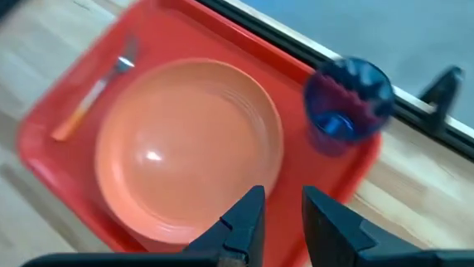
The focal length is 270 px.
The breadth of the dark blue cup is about 8.8 cm.
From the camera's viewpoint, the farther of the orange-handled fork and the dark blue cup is the orange-handled fork.
